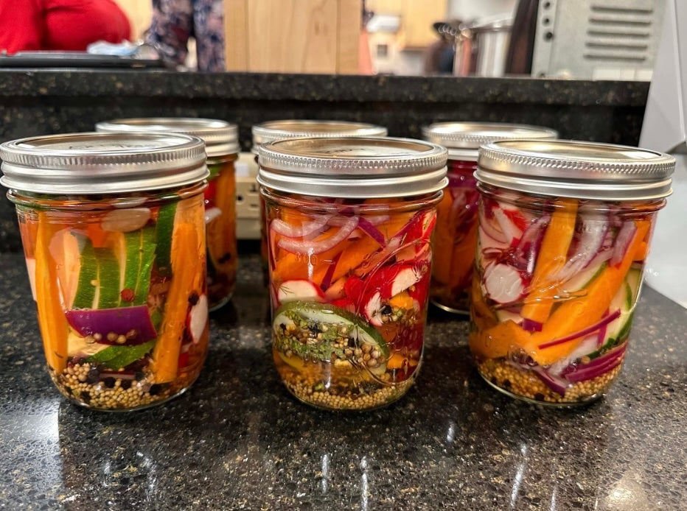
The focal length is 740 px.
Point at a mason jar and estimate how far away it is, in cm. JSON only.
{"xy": [350, 263], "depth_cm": 33.8}
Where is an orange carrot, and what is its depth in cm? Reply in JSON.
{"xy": [180, 286], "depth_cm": 36.0}
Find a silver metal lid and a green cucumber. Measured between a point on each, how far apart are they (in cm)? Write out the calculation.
Silver metal lid: pixel (576, 169), depth ~ 32.9 cm
Green cucumber: pixel (323, 331), depth ~ 34.7 cm
Gap across the image ~ 13.5 cm
Depth gap = 34.7 - 32.9 = 1.8 cm
Total distance = sqrt(gap across the image**2 + depth gap**2) = sqrt(13.5**2 + 1.8**2) = 13.6 cm
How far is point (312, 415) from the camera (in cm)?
36.5
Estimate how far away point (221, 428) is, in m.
0.355
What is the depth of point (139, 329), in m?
0.346
